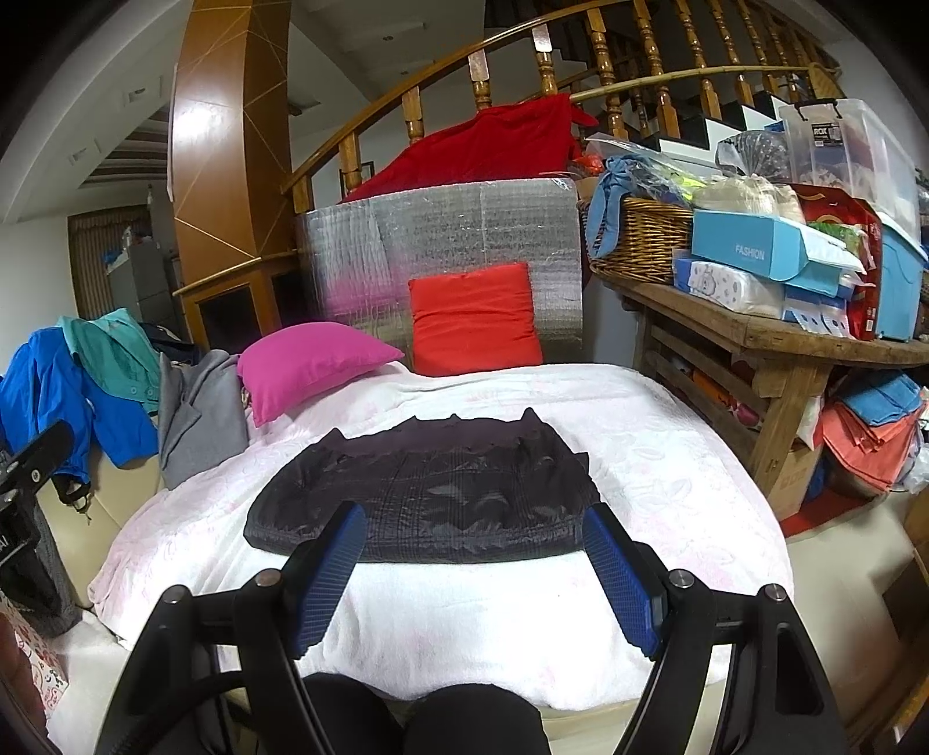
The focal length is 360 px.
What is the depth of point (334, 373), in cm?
81.6
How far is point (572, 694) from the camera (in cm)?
27.3
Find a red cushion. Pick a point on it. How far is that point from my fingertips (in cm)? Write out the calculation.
Where the fingertips would meet: at (472, 507), depth ≈ 12.9 cm
Red cushion: at (472, 320), depth ≈ 110.6 cm
Ahead = object depth - fingertip depth = 110.6 - 12.9 = 97.7 cm
Right of the fingertips ≈ 0.7 cm
Down from the fingertips ≈ -31.6 cm
Distance = √(ahead² + right² + down²) = √(97.7² + 0.7² + (-31.6)²) = 102.7 cm
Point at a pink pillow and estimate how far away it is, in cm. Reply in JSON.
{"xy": [305, 360], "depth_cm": 78.2}
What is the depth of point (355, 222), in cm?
108.9
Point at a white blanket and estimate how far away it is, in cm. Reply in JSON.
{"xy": [530, 628], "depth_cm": 34.3}
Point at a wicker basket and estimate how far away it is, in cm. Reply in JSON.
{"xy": [656, 229], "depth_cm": 69.8}
